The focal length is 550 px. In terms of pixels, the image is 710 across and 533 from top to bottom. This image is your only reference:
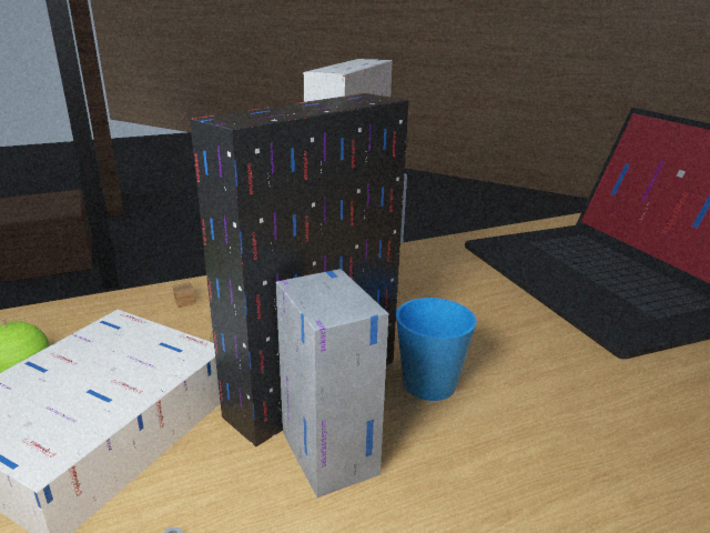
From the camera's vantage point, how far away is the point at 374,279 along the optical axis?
56.9cm

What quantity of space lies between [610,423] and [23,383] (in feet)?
1.854

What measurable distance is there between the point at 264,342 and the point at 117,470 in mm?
161

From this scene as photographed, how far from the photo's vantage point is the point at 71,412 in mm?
466

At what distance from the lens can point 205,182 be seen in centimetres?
43.8

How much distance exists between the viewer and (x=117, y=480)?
0.460 metres

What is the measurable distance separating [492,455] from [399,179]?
27.5 centimetres

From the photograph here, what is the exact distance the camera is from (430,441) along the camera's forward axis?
53.2 cm

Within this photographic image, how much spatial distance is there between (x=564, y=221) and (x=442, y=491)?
0.739 metres

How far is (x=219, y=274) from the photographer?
1.536 feet

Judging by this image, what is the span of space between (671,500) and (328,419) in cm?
30.1

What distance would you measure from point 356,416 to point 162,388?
0.603 ft

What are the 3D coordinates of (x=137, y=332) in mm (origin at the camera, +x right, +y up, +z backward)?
(-232, -70, -582)

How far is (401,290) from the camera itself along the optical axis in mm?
810

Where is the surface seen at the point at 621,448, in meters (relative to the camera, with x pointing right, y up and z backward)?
(0.251, -0.171, -0.532)

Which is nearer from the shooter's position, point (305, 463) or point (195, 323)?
point (305, 463)

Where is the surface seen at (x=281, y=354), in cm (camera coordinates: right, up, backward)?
(-6.6, -7.8, -48.9)

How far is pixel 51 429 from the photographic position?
44.7 centimetres

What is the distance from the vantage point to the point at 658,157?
90.6cm
